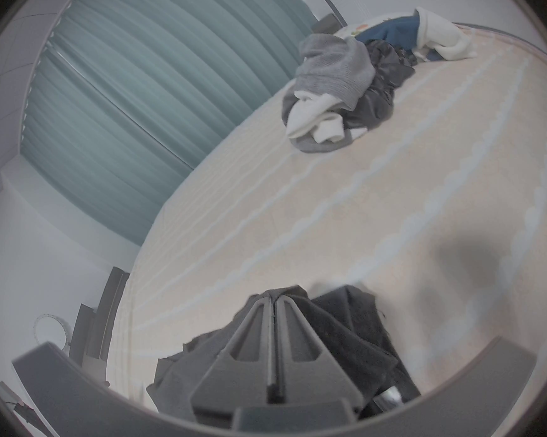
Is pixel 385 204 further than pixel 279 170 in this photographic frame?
No

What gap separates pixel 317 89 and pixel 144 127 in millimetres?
1648

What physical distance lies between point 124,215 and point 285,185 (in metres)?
2.39

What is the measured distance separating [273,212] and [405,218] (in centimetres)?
15.6

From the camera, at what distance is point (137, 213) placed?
1659mm

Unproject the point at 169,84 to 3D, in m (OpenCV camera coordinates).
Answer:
(-0.823, -1.063, 0.916)

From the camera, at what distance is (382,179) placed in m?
0.14

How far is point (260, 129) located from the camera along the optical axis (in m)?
0.54

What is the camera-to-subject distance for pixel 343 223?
0.15 metres

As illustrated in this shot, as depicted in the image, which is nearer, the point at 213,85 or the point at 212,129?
the point at 213,85

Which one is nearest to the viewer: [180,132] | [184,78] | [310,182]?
[310,182]

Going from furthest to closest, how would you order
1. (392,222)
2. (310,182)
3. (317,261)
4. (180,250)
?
(180,250) → (310,182) → (317,261) → (392,222)

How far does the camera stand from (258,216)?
0.24 m

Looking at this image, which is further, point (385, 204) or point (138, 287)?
point (138, 287)

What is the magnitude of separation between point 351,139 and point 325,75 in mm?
91

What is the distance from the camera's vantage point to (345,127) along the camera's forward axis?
7.76 inches

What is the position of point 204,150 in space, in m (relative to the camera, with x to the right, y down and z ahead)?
(-0.637, -0.627, 1.364)

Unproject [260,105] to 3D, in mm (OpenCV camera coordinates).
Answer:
(-106, -948, 1186)

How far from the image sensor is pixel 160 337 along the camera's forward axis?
0.774 feet

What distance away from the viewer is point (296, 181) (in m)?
0.23

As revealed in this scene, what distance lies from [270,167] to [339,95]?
7.11 inches

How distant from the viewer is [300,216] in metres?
0.19

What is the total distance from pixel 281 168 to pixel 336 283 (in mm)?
211
